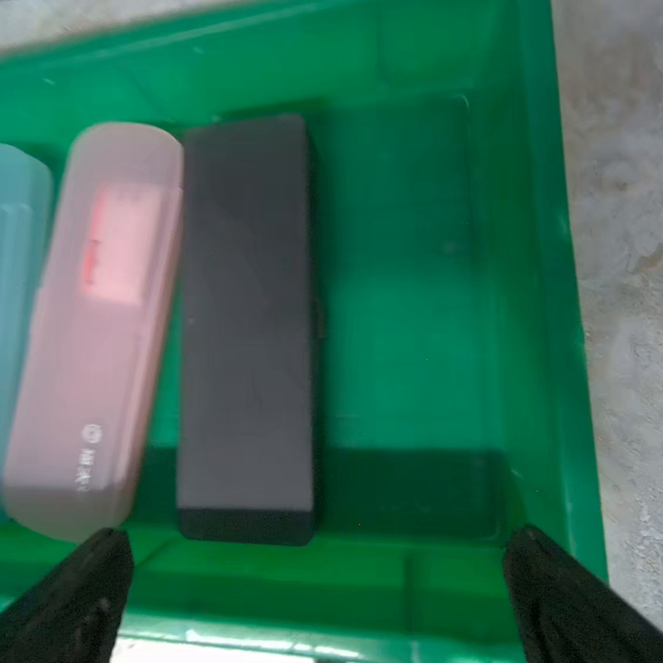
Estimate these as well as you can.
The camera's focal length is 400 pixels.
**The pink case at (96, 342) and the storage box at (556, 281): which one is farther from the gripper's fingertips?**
the pink case

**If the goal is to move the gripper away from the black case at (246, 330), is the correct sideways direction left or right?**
right

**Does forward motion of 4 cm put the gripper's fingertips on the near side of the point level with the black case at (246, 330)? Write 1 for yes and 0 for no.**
1

